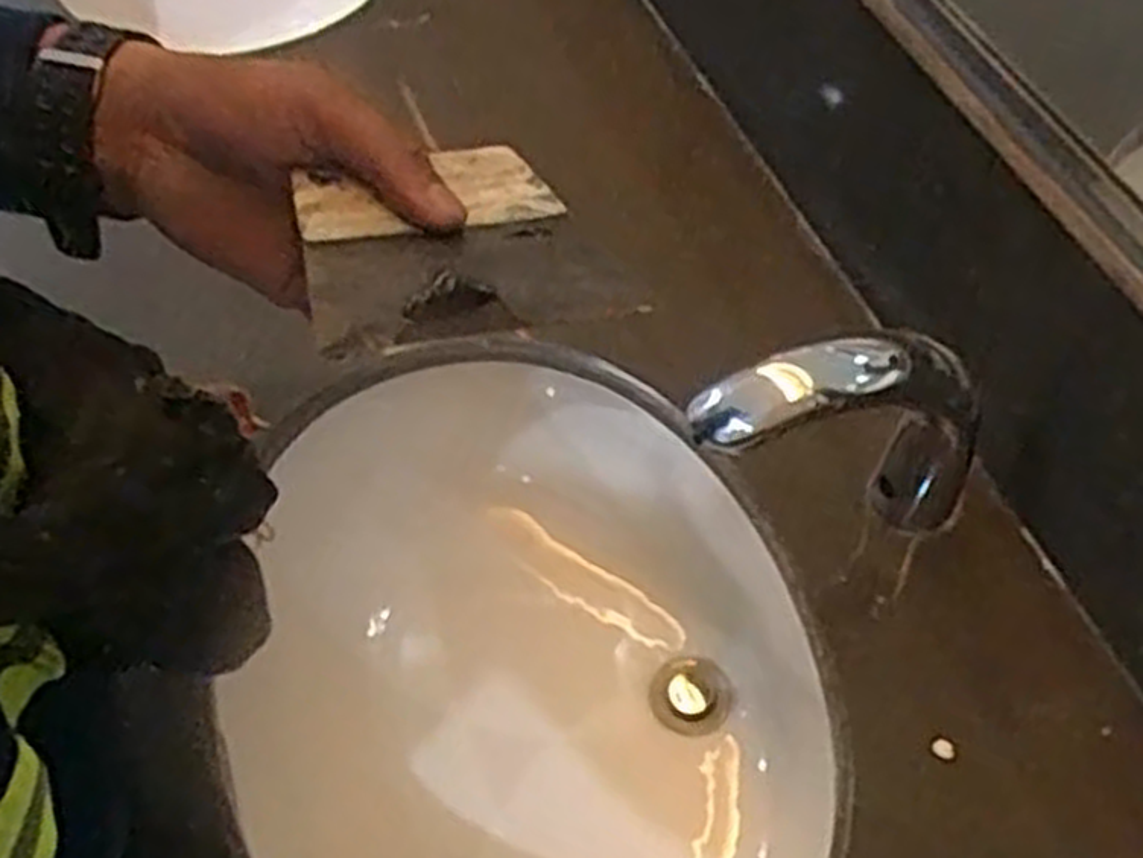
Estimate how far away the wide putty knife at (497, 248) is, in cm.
38.6
